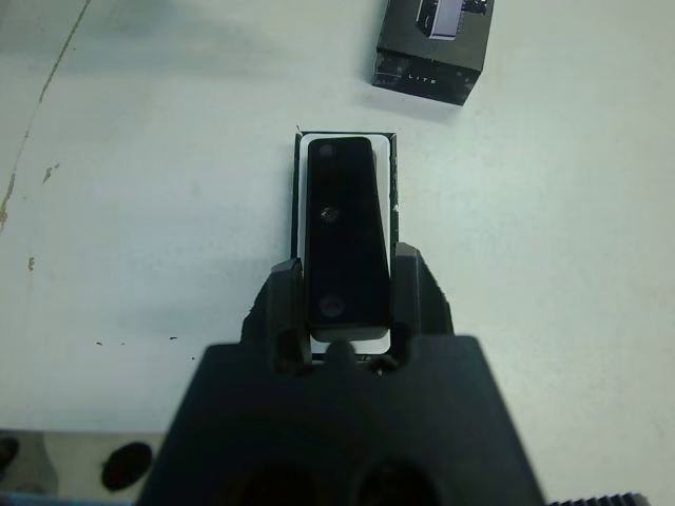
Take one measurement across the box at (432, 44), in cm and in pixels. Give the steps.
True size ≈ 5.3 cm
Opposite edges: (380, 36), (486, 54)
Apparent size = √((486 - 380)² + (54 - 36)²) = 108 px
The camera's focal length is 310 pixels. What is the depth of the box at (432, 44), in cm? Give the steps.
Depth = focal length × true size / apparent size = 310 × 5.3 / 108 = 15.2 cm
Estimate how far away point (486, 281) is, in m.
0.162
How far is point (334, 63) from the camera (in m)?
0.177
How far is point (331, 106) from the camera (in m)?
0.173
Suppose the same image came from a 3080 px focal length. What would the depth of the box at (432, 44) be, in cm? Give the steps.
Depth = focal length × true size / apparent size = 3080 × 5.3 / 108 = 151.1 cm
